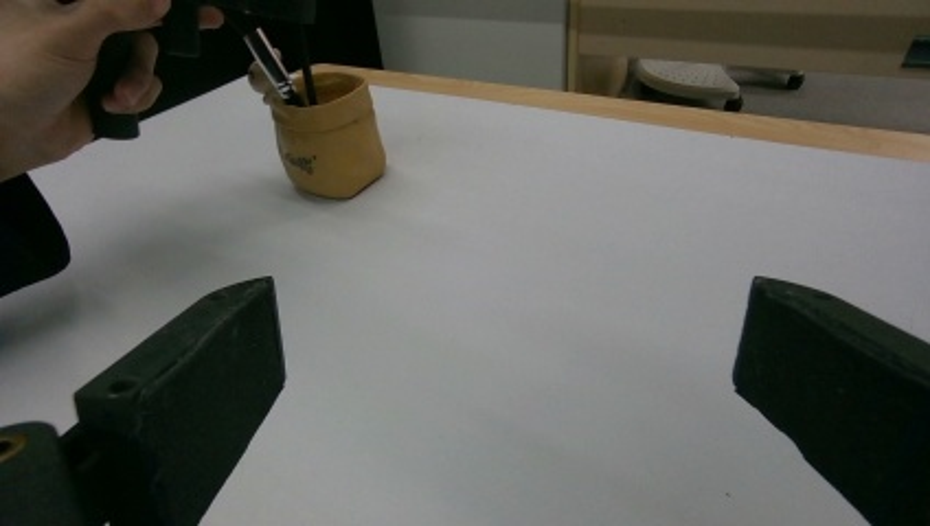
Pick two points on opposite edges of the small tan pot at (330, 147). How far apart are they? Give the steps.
Actual size ≈ 9.8 cm
Edges: (313, 79), (343, 198)
Apparent size = √((343 − 313)² + (198 − 79)²) = 123 px
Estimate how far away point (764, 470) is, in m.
0.185
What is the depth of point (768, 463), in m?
0.187
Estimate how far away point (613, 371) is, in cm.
22.7
